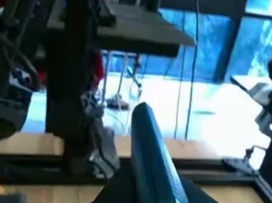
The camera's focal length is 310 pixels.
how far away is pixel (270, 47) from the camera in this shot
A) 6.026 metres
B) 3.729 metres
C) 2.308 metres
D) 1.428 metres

B)

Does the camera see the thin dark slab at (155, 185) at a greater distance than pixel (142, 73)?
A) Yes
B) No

B)

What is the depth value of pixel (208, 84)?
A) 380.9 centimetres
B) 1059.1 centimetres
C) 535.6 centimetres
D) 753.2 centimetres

A)

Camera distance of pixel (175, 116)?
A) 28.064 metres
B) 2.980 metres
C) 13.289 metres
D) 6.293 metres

B)

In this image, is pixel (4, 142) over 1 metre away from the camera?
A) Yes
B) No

B)

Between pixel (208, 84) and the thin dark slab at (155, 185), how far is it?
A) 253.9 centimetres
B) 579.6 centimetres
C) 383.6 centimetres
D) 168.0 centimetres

C)

